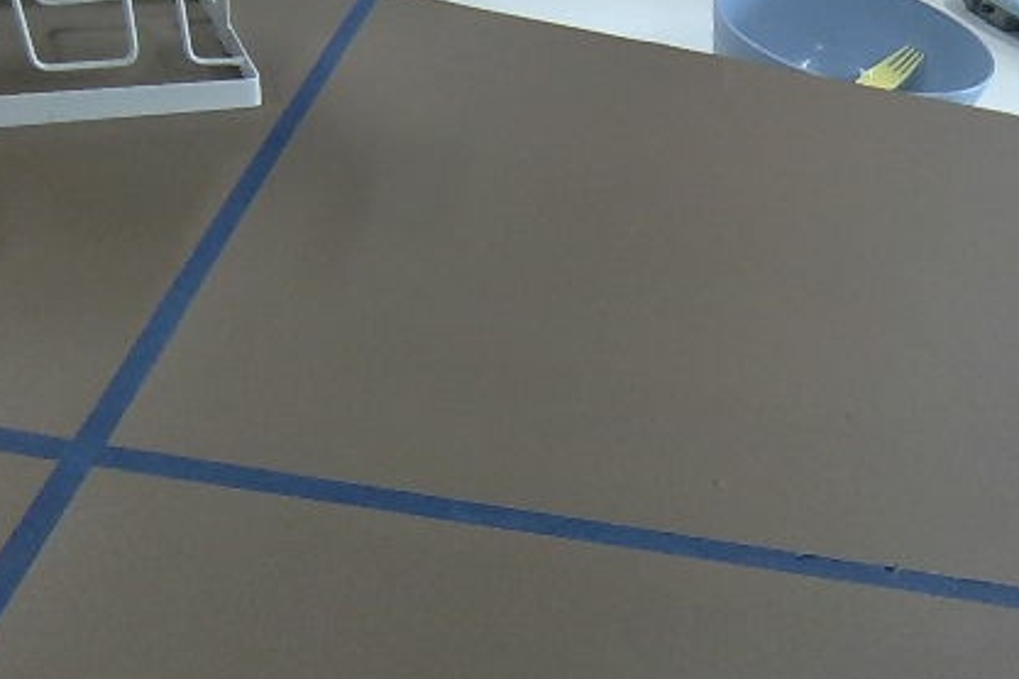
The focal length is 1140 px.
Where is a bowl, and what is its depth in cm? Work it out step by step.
Position in the image: (807, 20)
Edge pixels: (715, 2), (991, 57)
Apparent span = sqrt((991 - 715)**2 + (57 - 2)**2) = 281 px
Physical span ~ 19.5 cm
Depth = focal length * physical span / apparent span = 1140 * 19.5 / 281 = 79.1 cm
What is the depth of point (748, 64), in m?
0.678
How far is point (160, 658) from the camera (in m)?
0.310
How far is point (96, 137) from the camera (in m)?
0.492
